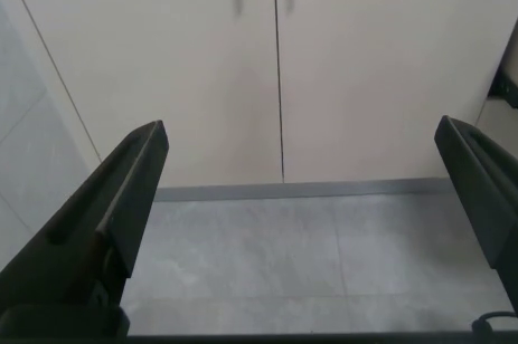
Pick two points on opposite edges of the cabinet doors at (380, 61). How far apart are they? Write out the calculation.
Real size ≈ 41.6 cm
Edges: (280, 61), (499, 61)
Size in the image = 499 − 280 = 219 px
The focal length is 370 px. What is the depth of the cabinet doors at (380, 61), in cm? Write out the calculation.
Distance = focal length × real size / size in the image = 370 × 41.6 / 219 = 70.3 cm
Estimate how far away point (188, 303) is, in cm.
80.8
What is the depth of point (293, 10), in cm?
61.0
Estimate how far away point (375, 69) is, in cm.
69.1
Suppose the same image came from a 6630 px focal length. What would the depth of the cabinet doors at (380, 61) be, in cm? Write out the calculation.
Distance = focal length × real size / size in the image = 6630 × 41.6 / 219 = 1259.4 cm
